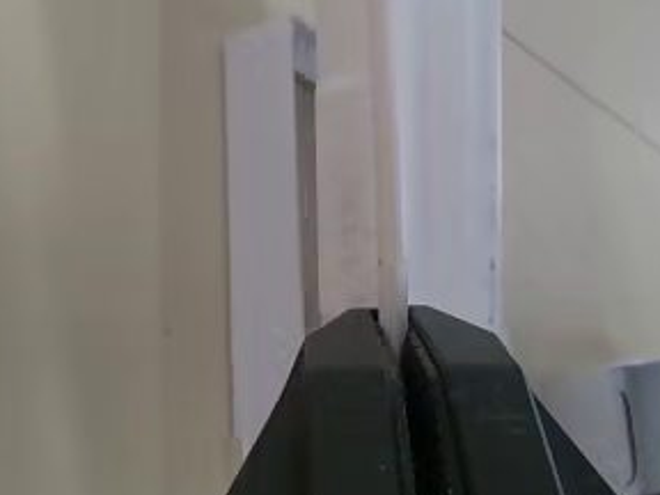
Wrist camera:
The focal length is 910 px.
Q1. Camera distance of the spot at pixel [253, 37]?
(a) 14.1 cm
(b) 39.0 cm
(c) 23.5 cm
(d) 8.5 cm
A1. (c)

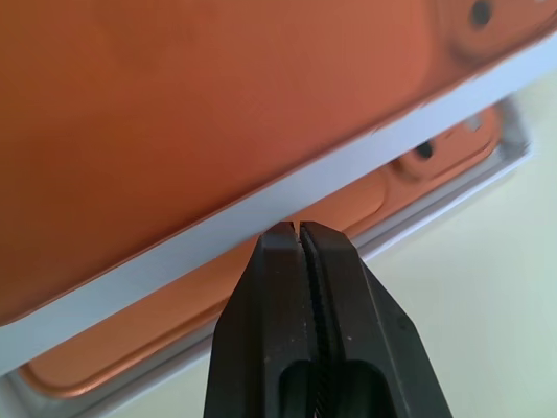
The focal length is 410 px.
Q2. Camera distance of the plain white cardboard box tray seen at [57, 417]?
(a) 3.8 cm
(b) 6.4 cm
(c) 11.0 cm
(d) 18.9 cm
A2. (c)

